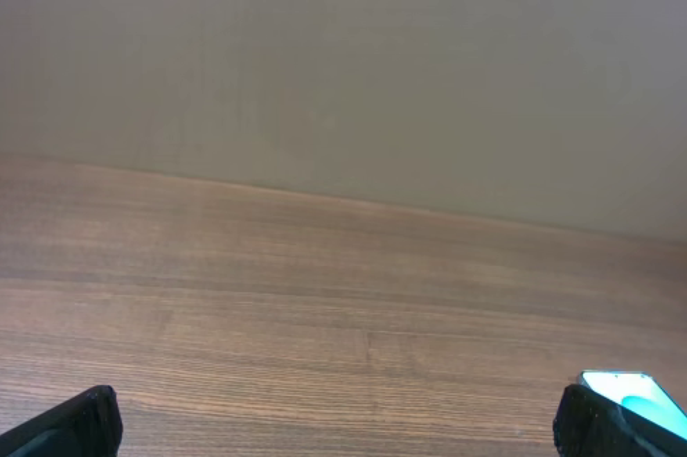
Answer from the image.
By how much, and which way, is the phone off to the side of the gripper in centimetres? Just the number. Positive means right.

23.7

How far does the TCP still need to travel forward to reach the level of the phone in centimetres? Just the number.

21.0

